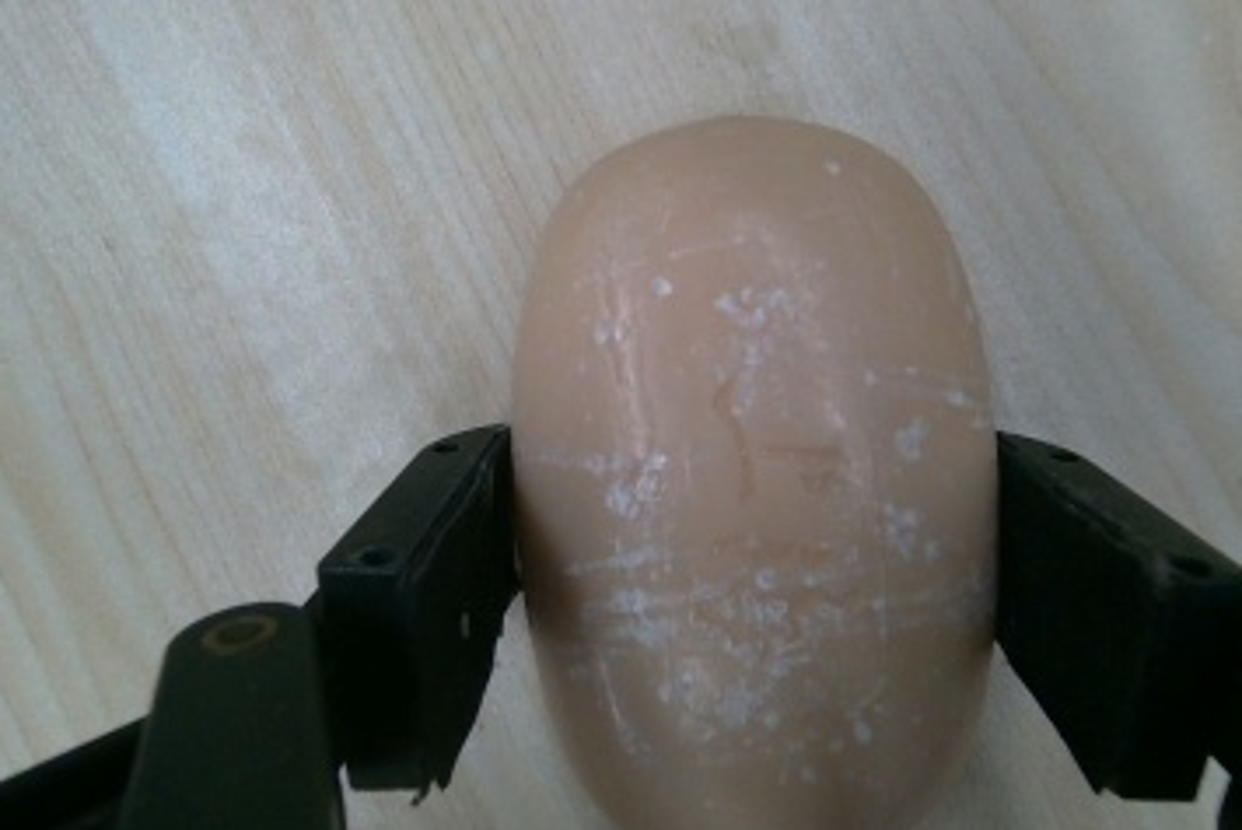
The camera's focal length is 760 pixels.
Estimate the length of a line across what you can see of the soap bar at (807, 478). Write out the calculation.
Actual size ≈ 5.0 cm
Endpoints: (516, 478), (995, 478)
Size in the image = 995 - 516 = 479 px
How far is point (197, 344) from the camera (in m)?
0.108
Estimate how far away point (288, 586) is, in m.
0.110
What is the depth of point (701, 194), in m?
0.075
